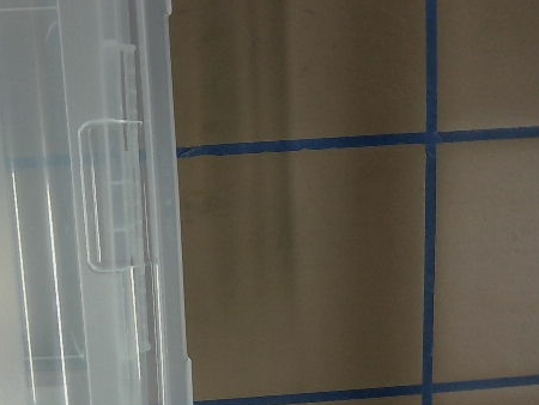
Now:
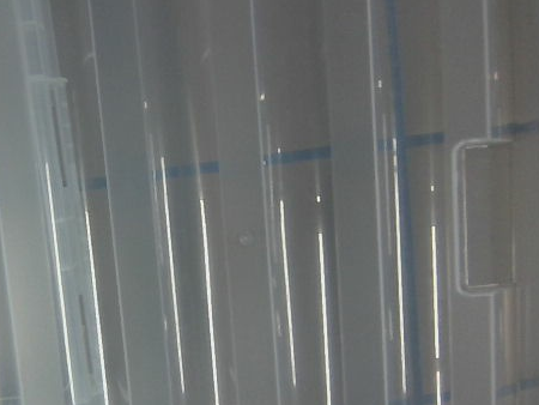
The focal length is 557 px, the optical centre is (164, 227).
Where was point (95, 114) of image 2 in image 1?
[164, 81]
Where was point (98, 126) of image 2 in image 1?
[167, 93]
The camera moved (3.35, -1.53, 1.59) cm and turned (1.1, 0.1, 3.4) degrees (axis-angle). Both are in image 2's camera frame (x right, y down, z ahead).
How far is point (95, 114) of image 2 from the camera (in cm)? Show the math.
Match in image 1: (164, 81)
Lens distortion: small
With the camera's turn undone = (164, 81) rotated by (-1.1, -0.1, -3.4) degrees = (155, 93)
Disparity in x = 155 - 95 = 60 px
Pixels from centre = 155 - 164 = -9 px
Depth = (focal length · move right - pixels from centre · move ahead) / disparity = (557 · 3.35 - (-9) · 1.59) / 60 = (1865.95 - (-14.31)) / 60 = 1880.26 / 60 = 31.3 cm
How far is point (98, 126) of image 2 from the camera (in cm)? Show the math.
Match in image 1: (167, 93)
Lens distortion: small
With the camera's turn undone = (167, 93) rotated by (-1.1, -0.1, -3.4) degrees = (158, 104)
Disparity in x = 158 - 98 = 60 px
Pixels from centre = 158 - 164 = -6 px
Depth = (focal length · move right - pixels from centre · move ahead) / disparity = (557 · 3.35 - (-6) · 1.59) / 60 = (1865.95 - (-9.54)) / 60 = 1875.49 / 60 = 31.3 cm
